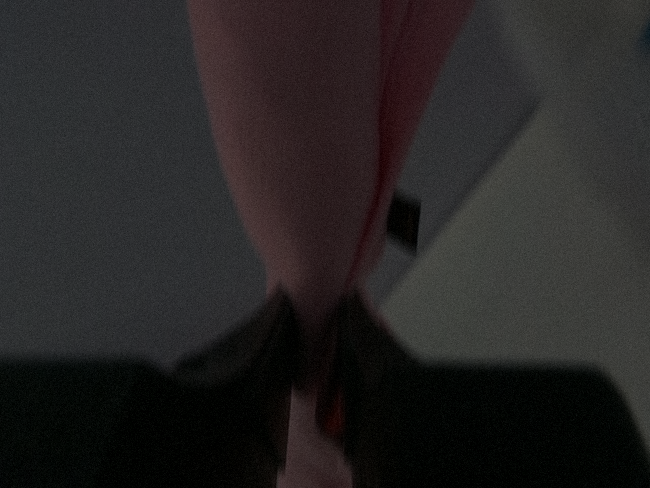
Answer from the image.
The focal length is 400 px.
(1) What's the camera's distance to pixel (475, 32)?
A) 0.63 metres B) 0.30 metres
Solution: B
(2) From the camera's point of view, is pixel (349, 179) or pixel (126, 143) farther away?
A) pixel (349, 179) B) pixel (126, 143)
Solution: B
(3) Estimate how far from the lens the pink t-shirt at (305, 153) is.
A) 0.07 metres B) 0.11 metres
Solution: B
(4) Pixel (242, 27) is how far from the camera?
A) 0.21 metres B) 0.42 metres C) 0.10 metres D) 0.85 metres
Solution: C
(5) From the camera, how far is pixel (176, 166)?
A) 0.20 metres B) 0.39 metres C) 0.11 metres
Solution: B
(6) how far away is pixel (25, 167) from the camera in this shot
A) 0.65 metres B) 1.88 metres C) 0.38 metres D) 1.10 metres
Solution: C
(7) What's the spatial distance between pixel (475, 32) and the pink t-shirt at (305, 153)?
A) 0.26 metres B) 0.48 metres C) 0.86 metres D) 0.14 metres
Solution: A
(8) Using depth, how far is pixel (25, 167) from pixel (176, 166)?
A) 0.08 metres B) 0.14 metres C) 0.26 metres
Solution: B
